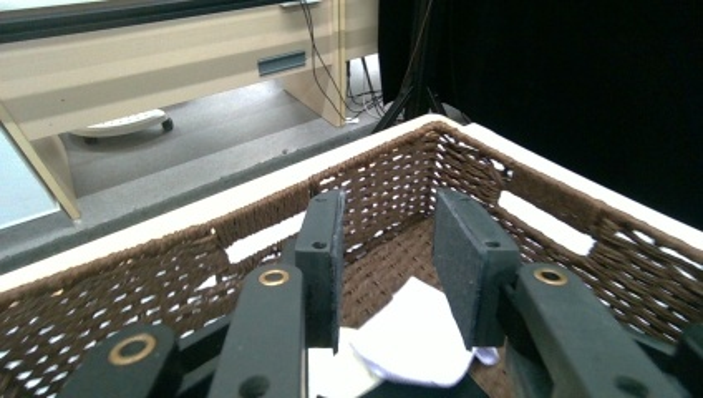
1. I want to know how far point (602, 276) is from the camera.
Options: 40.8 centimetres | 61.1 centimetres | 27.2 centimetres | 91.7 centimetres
27.2 centimetres
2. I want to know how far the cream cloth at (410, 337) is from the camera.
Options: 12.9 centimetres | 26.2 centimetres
26.2 centimetres
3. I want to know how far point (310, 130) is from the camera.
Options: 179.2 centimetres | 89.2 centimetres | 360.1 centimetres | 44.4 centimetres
179.2 centimetres
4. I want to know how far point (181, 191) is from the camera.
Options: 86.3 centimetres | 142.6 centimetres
142.6 centimetres
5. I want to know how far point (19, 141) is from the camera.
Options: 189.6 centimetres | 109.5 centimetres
109.5 centimetres
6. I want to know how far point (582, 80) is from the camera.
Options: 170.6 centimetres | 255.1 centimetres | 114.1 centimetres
114.1 centimetres
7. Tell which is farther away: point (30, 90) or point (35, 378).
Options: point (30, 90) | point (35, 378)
point (30, 90)
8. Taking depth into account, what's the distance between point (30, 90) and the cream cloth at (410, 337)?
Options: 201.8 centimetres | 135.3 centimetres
135.3 centimetres
